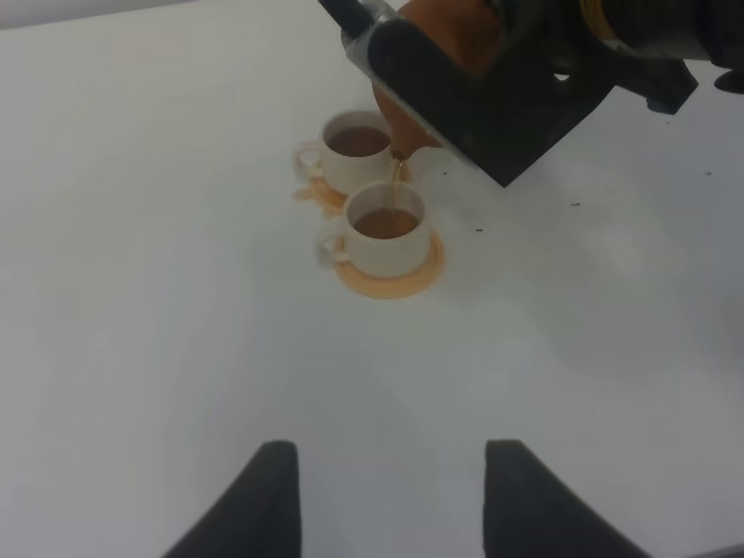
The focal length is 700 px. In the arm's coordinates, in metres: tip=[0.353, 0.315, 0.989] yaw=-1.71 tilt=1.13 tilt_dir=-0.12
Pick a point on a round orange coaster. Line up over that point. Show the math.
Round orange coaster: at (395, 278)
Where the gripper would land: below the image
Gap right in the image: about 0.000 m
Gap up in the image: about 0.185 m
Image right, in the arm's axes = (cos(yaw), sin(yaw)) = (cos(-1.71), sin(-1.71)) = (-0.139, -0.990)
Image up, in the arm's axes = (-sin(yaw), cos(yaw)) = (0.990, -0.139)
Move = gap right * image right + gap up * image up = 0.000 * (-0.139, -0.990) + 0.185 * (0.990, -0.139) = (0.183, -0.026) m
Target = tip + move = (0.353, 0.315) + (0.183, -0.026) = (0.536, 0.289) m
Distance to move = sqrt(0.183^2 + (-0.026)^2) = 0.185 m
Lined up to begin with (within 0.02 m)? 0.185 >= 0.02, so no
